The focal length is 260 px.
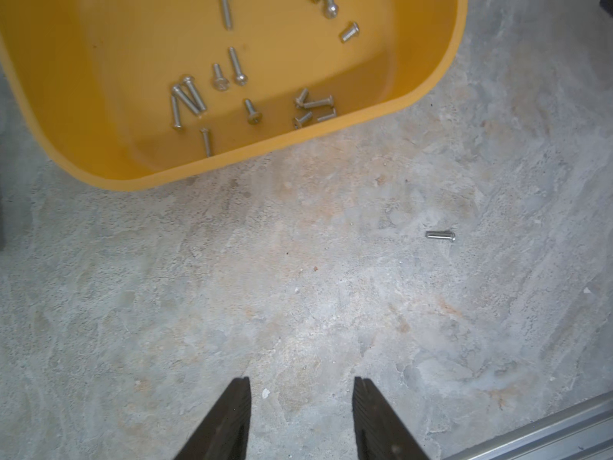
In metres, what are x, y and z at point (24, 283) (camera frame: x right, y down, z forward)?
(-0.231, 0.041, 0.207)

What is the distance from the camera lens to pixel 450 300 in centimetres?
22.4

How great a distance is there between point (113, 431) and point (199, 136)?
0.254 metres

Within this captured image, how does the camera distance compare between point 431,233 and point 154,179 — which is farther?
point 431,233

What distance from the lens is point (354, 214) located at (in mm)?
212

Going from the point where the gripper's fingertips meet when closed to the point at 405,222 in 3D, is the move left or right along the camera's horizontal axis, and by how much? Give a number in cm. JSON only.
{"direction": "right", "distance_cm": 8.3}

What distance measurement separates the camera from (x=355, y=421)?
88mm

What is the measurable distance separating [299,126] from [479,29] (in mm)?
154

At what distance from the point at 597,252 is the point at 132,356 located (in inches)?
16.23

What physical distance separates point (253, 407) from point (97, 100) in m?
0.258

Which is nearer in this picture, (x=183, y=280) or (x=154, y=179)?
(x=154, y=179)

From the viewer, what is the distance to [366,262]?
217 millimetres

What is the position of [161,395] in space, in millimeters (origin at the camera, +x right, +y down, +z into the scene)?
(-129, 137, 222)

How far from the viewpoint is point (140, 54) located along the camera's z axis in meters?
0.188

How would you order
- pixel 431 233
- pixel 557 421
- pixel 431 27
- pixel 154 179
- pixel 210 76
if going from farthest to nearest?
pixel 557 421
pixel 431 233
pixel 210 76
pixel 431 27
pixel 154 179

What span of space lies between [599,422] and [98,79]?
508mm

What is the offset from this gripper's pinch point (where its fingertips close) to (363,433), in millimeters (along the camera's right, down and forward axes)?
(18, 5, -17)

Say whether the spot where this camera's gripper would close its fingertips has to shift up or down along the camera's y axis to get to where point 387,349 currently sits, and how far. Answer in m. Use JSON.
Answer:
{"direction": "down", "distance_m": 0.046}

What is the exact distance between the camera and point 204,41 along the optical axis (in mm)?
189

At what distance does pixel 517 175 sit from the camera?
0.702 feet

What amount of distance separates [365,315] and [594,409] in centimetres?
23.9

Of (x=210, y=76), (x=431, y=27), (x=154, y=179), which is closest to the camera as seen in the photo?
(x=154, y=179)

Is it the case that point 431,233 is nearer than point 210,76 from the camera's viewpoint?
No

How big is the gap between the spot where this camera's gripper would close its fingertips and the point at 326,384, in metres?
0.155

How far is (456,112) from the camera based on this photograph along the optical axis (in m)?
0.207

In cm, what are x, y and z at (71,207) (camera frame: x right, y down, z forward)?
(-18.6, -1.7, 20.2)

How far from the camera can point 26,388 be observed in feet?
0.708
